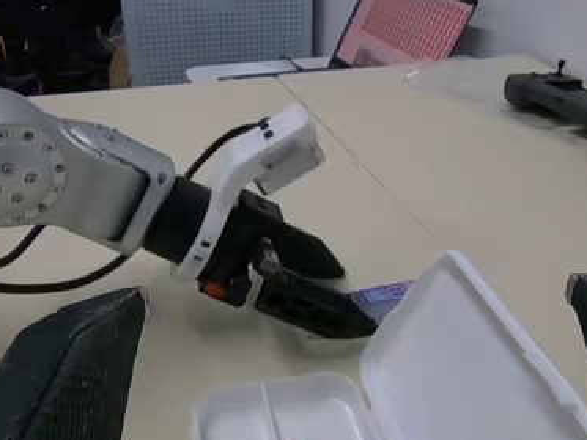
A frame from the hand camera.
Q: By how much does the camera's distance to the spot at pixel (131, 159) exceed its distance to the spot at pixel (47, 379)?
A: 9.9 inches
Q: By how much does the camera's distance to the spot at pixel (312, 326) exceed its distance to the spot at pixel (62, 145)?
A: 2.4 inches
Q: Distance of the spot at pixel (402, 429) from the lens?
A: 11.9 inches
Q: For the log: distance between the spot at pixel (47, 379) and the spot at pixel (62, 145)?
A: 9.8 inches
Q: depth of the spot at pixel (269, 269)
A: 13.2 inches
Q: Range to the spot at pixel (65, 165)?
A: 11.8 inches
Q: Measure how far the spot at pixel (65, 165) and the spot at pixel (269, 269) are from each other.
A: 4.6 inches
